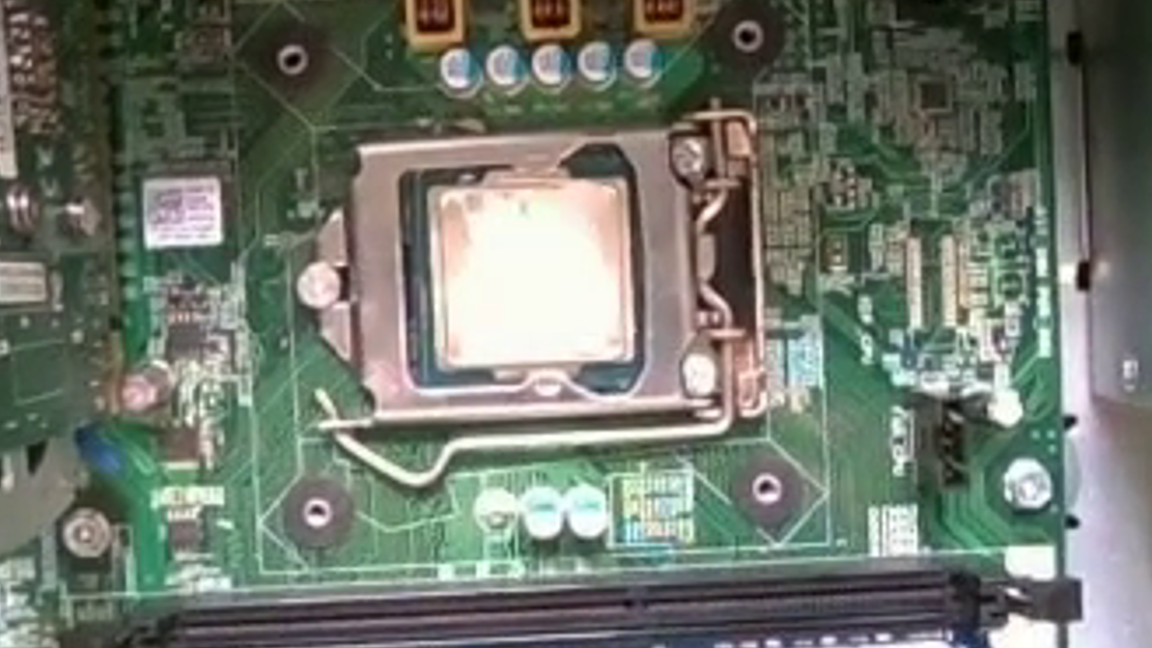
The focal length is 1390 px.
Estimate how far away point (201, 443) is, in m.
0.232
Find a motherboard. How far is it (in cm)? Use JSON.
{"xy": [414, 113], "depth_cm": 22.8}
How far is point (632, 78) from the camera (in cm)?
22.6
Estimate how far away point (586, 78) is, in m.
0.223
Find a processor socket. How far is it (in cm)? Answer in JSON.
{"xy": [512, 278], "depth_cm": 22.5}
